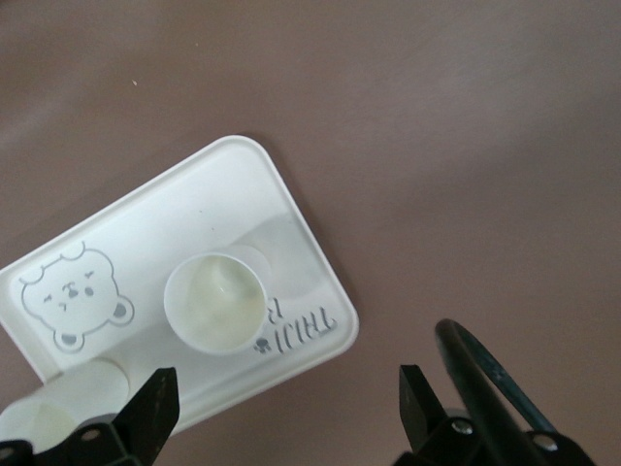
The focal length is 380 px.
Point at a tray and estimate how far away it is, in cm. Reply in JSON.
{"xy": [81, 300], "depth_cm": 36.6}
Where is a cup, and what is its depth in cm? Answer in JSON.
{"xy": [216, 290], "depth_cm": 35.2}
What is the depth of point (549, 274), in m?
0.336
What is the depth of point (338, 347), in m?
0.355
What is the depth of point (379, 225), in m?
0.338
